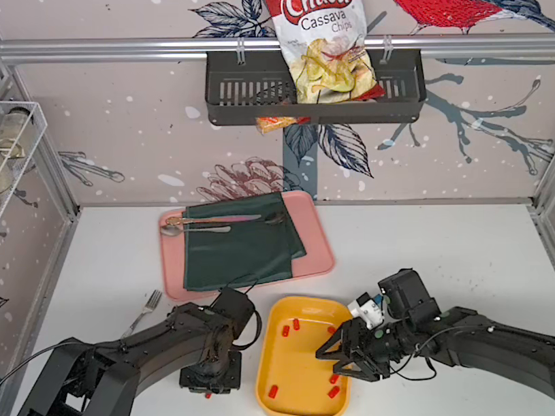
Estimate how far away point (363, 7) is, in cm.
87.9
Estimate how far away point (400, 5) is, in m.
0.930
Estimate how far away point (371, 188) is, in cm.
125.6
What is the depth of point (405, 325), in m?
0.731
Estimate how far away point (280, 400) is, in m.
0.909
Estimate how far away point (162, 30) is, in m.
0.936
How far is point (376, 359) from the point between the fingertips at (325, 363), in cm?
10.8
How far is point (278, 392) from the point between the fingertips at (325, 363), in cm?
11.7
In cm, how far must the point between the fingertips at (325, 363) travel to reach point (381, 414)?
14.2
